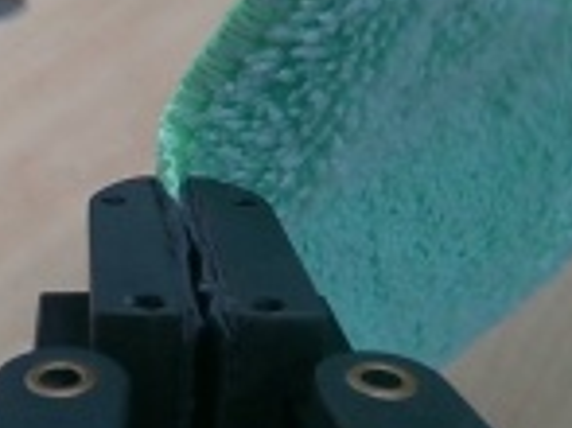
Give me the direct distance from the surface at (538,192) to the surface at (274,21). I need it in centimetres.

About 7.6 centimeters

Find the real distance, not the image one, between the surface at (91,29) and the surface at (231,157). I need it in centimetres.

About 34.1 centimeters

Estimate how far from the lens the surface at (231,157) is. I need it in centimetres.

About 14.3 centimeters

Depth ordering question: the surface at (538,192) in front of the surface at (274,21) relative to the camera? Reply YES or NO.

NO

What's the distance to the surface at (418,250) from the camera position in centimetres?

About 17.6 centimeters

